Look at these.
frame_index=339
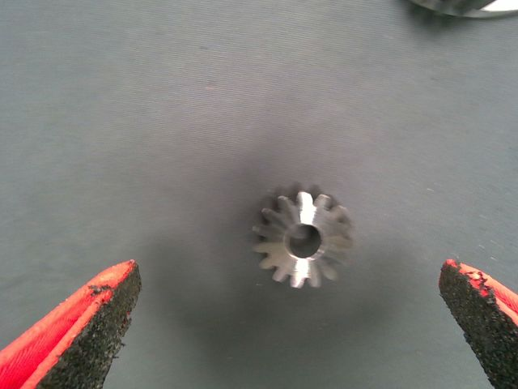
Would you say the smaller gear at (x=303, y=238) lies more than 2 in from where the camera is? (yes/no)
Yes.
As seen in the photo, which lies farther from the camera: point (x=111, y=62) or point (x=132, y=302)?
Point (x=111, y=62).
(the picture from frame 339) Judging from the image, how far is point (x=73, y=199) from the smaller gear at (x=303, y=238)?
4.4 in.
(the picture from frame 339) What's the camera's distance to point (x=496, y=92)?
5.3 in.
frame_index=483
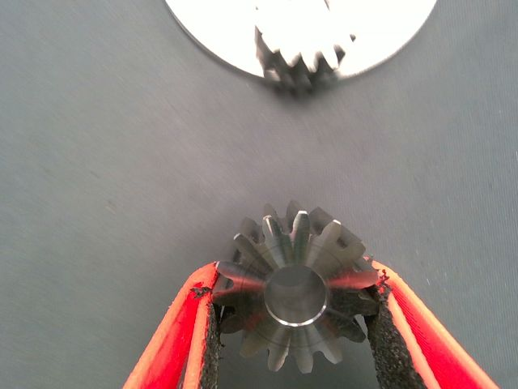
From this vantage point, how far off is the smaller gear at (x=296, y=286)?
3.3 in.
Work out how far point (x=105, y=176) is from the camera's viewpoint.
5.7 in.
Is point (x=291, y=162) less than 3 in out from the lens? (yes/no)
No.
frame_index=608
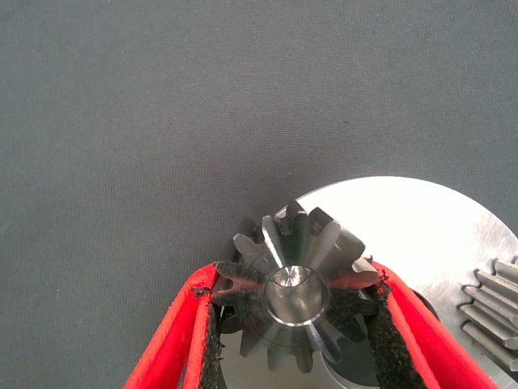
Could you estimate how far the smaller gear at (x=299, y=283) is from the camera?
3.2 in.
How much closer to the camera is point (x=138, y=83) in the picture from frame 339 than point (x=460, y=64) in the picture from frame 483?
1.0 in.
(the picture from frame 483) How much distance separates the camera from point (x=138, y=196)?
5.7 in.
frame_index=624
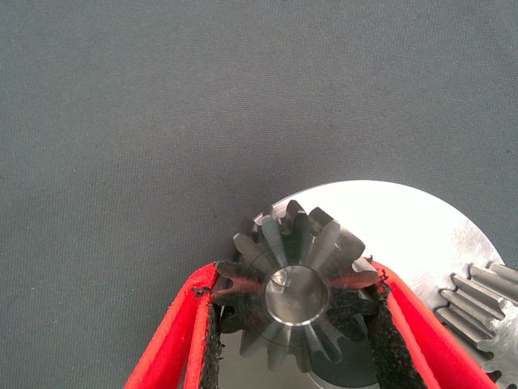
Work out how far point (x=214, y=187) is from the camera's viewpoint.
5.3 in.
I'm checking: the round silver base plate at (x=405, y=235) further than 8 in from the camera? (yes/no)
No.
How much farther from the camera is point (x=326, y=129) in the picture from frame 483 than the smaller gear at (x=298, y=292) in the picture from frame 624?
2.9 in.
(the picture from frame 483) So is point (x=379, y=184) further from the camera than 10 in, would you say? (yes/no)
No.
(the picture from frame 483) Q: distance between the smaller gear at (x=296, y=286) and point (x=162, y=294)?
3.4 in.
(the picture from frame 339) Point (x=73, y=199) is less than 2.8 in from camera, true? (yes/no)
No.
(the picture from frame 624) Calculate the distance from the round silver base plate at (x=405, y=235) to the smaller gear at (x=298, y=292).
2.8 in.
